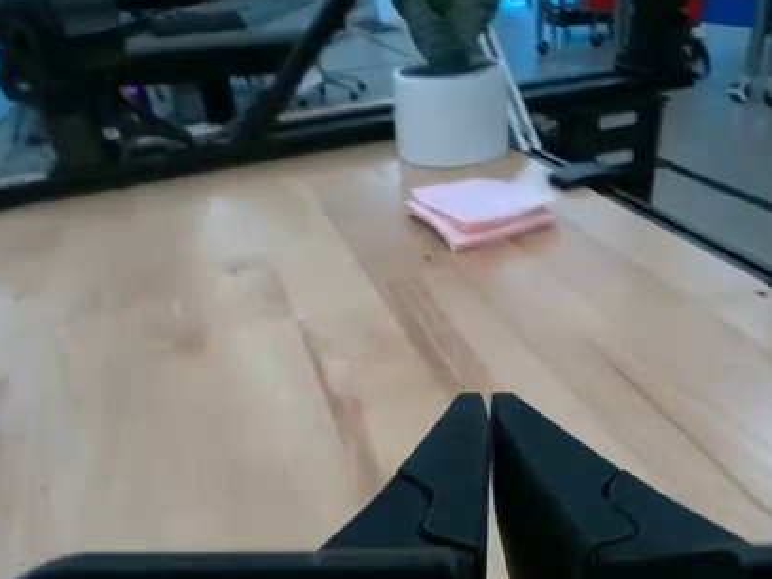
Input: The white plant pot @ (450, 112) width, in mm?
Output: 96
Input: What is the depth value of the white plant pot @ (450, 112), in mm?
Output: 486
